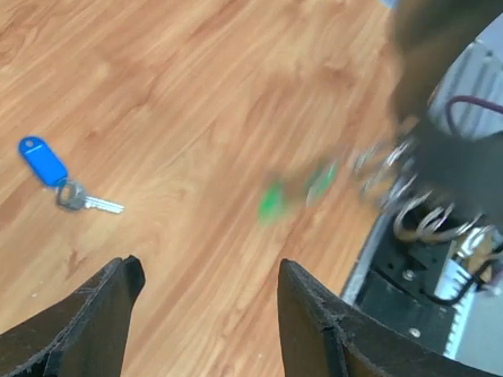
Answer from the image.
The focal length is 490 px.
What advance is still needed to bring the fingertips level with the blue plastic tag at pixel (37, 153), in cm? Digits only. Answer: 19.6
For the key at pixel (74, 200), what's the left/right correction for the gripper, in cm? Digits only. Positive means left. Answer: 10.4
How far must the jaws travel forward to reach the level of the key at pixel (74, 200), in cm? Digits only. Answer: 16.7
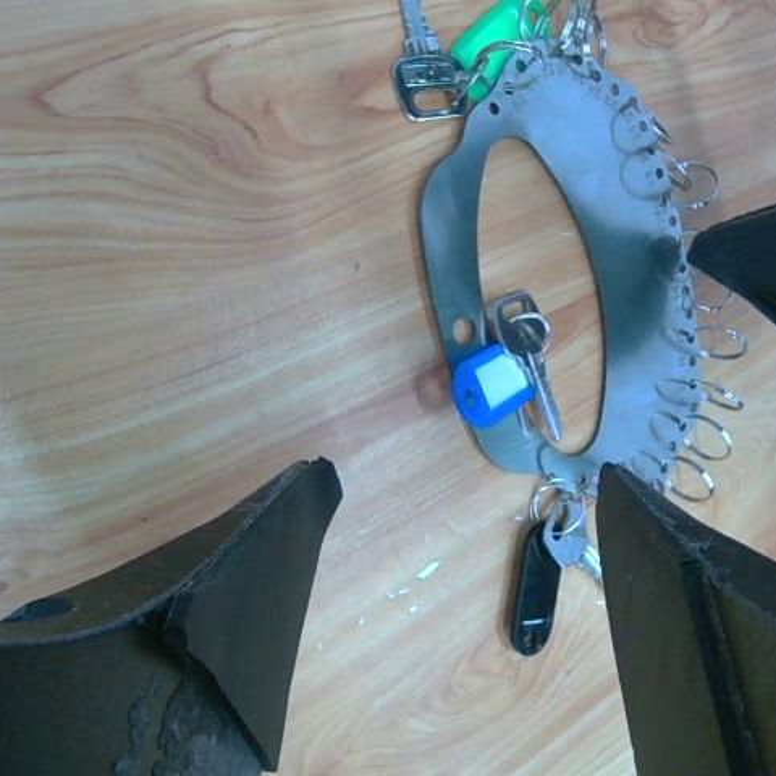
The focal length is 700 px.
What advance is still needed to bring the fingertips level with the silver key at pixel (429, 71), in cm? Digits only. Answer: 13.8
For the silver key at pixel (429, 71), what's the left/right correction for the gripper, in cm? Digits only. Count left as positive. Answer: 1.0
